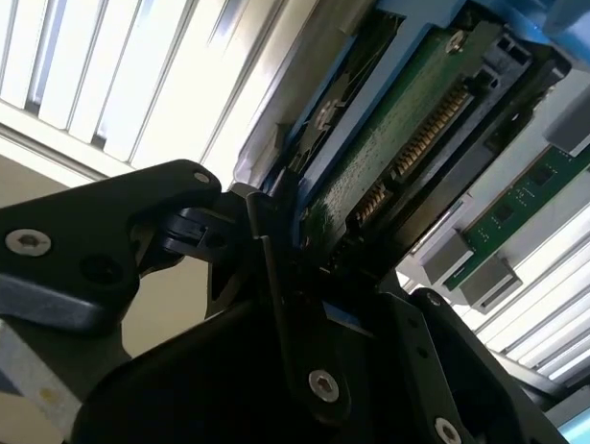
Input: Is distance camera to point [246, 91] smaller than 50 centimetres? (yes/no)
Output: Yes.
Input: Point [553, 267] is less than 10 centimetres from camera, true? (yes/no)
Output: No.
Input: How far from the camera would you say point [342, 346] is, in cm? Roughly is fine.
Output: 9 centimetres.
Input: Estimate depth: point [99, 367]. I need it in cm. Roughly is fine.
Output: Approximately 6 centimetres.
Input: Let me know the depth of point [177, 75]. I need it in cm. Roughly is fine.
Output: The camera is 21 centimetres from point [177, 75].
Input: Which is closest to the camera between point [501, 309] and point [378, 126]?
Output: That's point [378, 126].
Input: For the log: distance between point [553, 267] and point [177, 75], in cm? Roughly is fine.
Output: Close to 29 centimetres.
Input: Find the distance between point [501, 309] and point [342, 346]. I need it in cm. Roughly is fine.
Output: That's roughly 26 centimetres.
